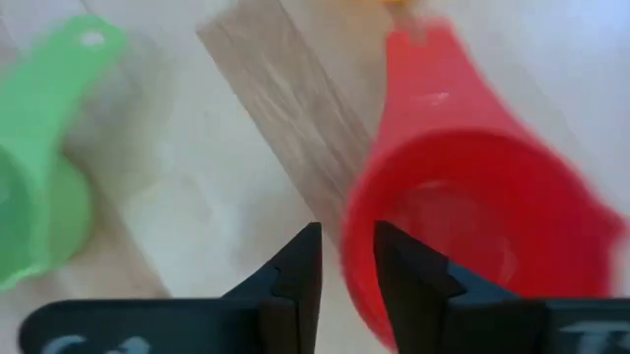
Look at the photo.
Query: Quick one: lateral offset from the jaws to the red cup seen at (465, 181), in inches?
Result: 2.3 inches to the right
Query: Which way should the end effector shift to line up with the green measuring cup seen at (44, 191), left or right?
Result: left
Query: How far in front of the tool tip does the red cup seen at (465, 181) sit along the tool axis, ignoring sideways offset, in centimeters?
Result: 4.1 centimeters
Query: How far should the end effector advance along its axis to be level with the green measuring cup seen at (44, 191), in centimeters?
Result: 2.5 centimeters
